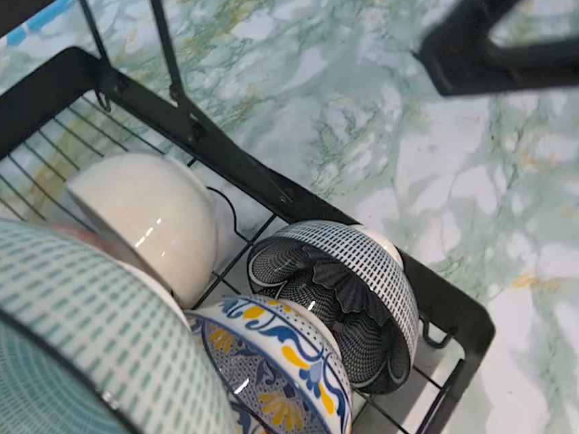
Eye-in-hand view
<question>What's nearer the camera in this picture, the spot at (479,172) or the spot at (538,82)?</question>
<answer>spot at (538,82)</answer>
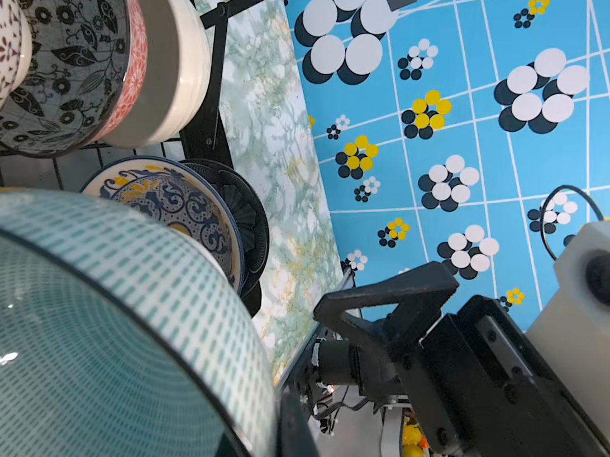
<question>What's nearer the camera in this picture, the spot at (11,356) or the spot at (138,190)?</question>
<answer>spot at (11,356)</answer>
